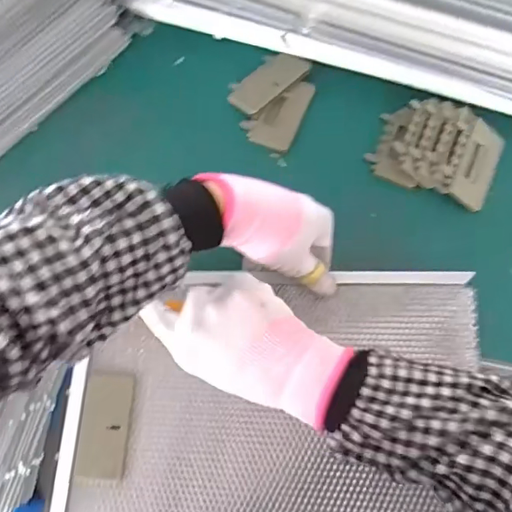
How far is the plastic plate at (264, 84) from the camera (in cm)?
51.6
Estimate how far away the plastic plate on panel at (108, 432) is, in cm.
41.9
